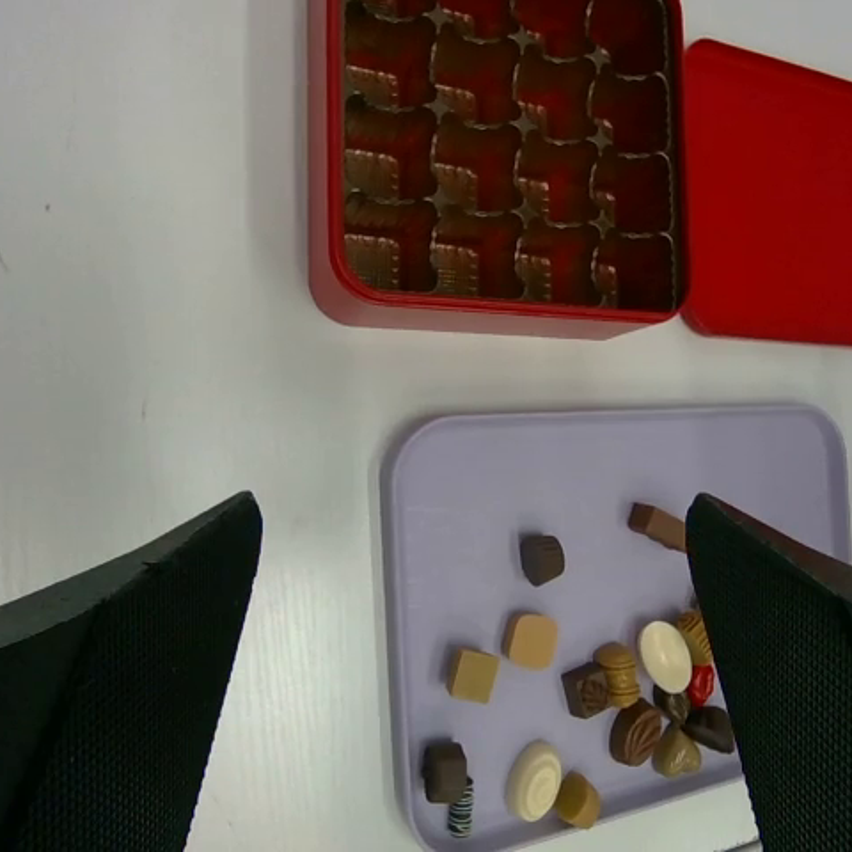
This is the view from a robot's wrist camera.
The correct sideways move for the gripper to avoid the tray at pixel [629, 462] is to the left.
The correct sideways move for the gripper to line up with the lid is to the right.
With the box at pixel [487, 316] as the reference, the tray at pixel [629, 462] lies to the right in the picture.
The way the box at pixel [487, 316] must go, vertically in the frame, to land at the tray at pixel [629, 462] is down.
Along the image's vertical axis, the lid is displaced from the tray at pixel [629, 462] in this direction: up.
